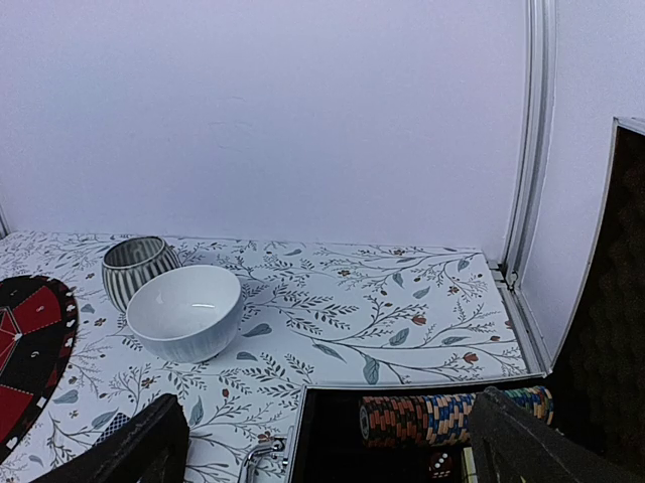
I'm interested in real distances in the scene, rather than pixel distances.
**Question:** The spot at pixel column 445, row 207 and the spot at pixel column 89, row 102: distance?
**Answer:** roughly 24.2 in

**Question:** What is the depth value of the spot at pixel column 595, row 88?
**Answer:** roughly 9.5 in

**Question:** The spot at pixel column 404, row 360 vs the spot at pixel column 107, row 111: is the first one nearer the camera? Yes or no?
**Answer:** yes

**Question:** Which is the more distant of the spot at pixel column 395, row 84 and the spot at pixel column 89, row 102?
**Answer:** the spot at pixel column 89, row 102

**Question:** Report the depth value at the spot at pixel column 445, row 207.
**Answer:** roughly 18.2 in

